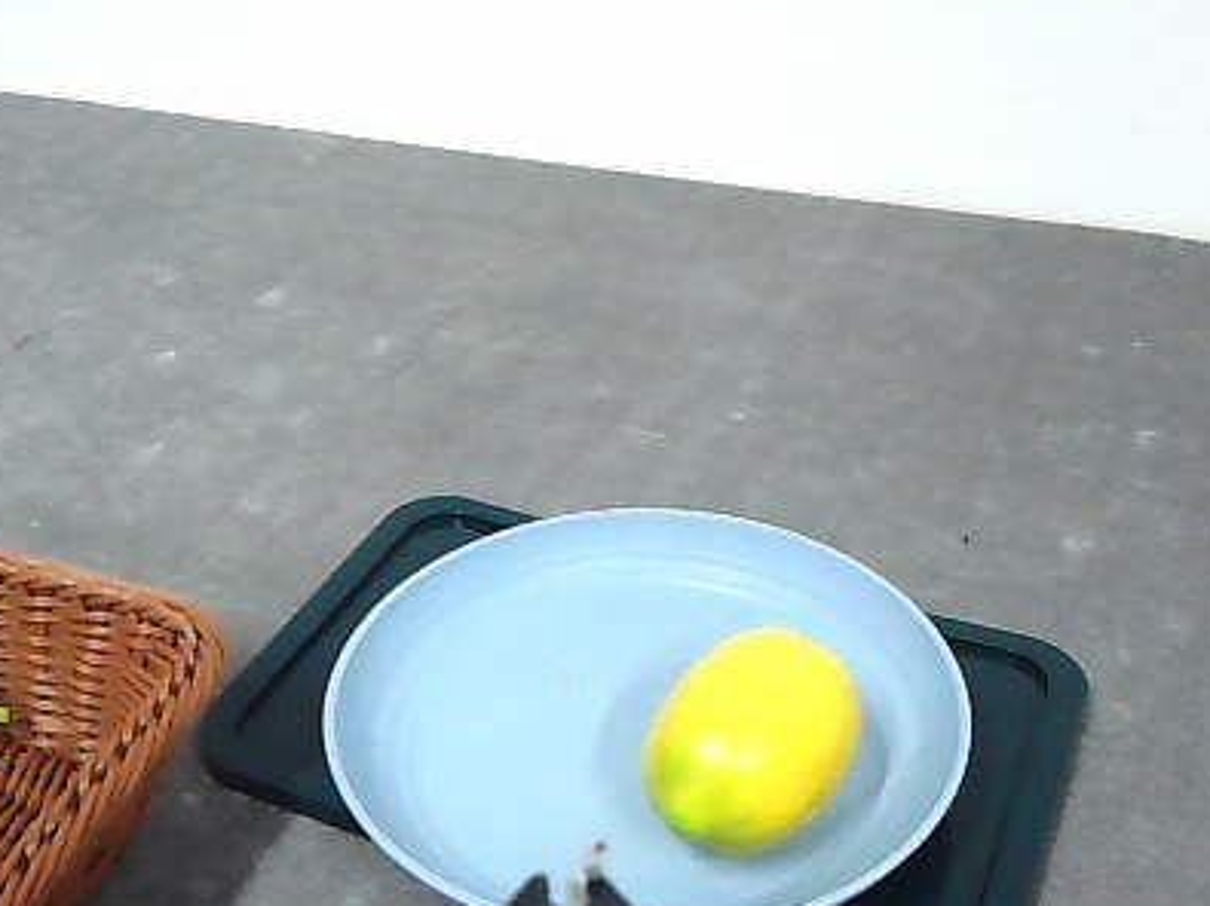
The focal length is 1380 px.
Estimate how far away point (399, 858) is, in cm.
38.0
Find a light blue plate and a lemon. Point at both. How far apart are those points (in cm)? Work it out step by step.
Light blue plate: pixel (497, 693), depth ~ 46.5 cm
Lemon: pixel (748, 748), depth ~ 37.9 cm
Gap across the image ~ 7.4 cm
Depth gap = 46.5 - 37.9 = 8.6 cm
Straight-line distance = sqrt(gap across the image**2 + depth gap**2) = sqrt(7.4**2 + 8.6**2) = 11.3 cm
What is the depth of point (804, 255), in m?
0.73
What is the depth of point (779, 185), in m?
0.79
